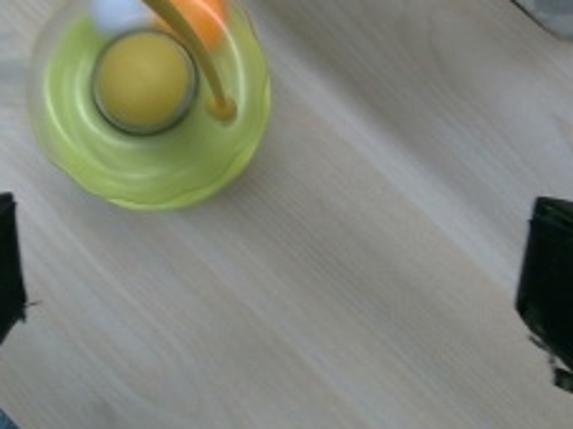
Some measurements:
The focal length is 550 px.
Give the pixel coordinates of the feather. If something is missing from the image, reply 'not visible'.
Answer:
not visible
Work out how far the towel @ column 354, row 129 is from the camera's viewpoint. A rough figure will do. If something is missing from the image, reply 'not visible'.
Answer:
not visible
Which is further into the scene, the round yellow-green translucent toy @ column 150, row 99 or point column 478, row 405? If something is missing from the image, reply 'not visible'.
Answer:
Point column 478, row 405
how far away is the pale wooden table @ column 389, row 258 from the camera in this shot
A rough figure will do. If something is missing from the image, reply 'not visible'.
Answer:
24 centimeters
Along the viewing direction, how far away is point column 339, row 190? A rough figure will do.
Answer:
24 centimeters
